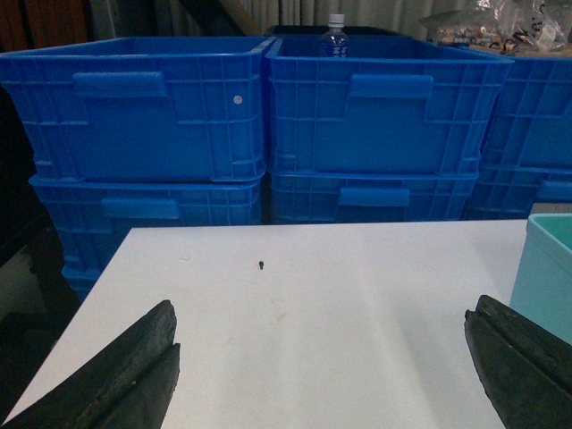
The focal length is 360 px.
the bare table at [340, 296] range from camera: 38 cm
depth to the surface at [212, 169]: 47 cm
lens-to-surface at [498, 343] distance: 9 cm
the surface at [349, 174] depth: 52 cm
